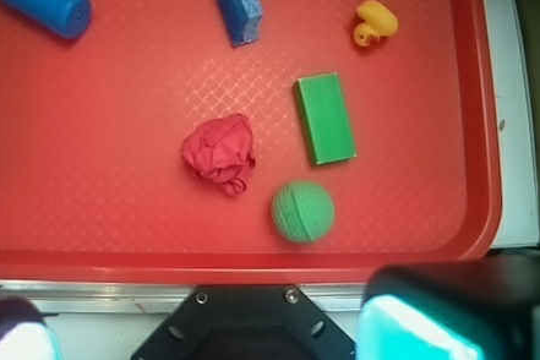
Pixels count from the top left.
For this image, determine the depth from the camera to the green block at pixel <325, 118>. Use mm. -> roughly 272 millimeters
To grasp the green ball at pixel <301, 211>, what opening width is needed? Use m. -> roughly 0.038 meters
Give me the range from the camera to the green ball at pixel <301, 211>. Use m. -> roughly 0.243 meters
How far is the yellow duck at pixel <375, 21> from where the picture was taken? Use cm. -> roughly 27.3 centimeters
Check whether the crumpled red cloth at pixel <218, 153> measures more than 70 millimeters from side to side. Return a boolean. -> false
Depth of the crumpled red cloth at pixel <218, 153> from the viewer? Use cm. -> roughly 24.4 centimeters
